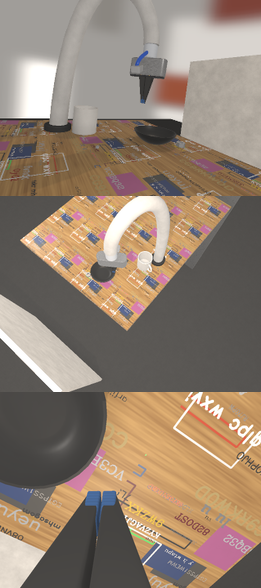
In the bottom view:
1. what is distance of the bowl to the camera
Approximately 0.223 metres
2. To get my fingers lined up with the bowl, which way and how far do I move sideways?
Left by 0.073 metres
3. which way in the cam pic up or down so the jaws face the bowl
Up
